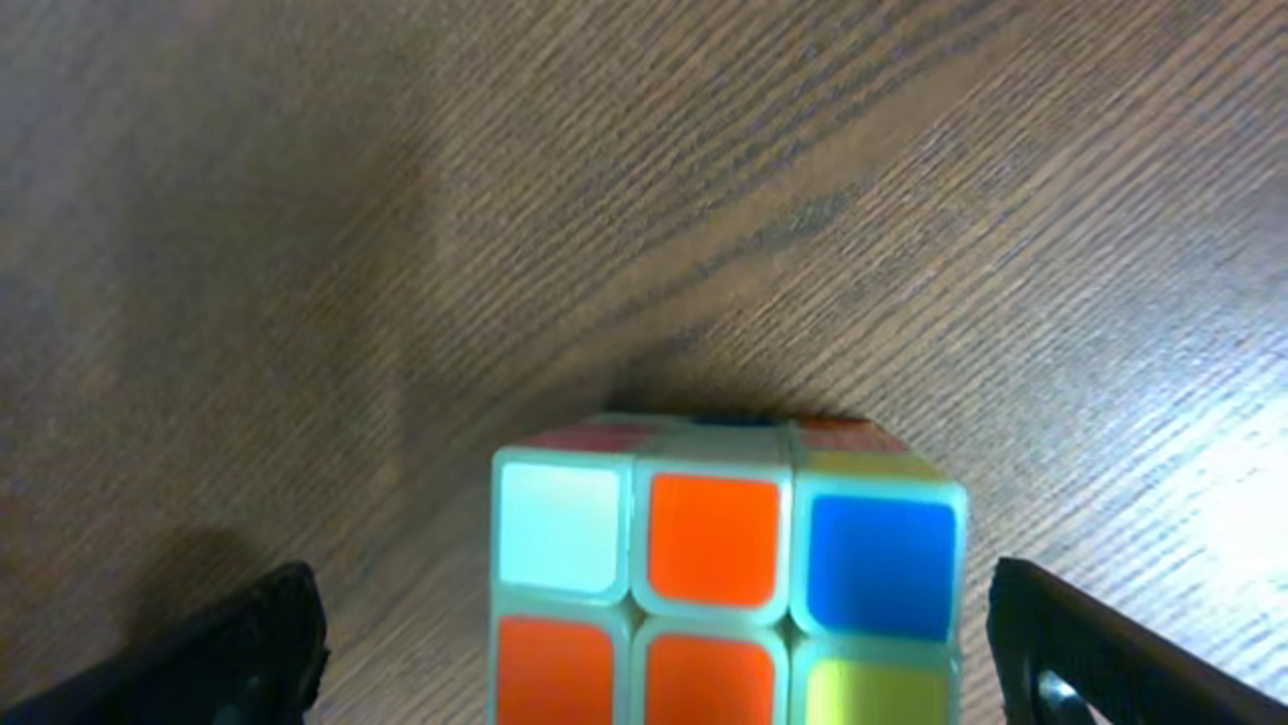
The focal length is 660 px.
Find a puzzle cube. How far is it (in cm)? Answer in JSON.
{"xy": [709, 667], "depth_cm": 7.6}
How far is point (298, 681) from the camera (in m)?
0.090
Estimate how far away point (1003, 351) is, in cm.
12.1
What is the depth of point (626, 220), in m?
0.135
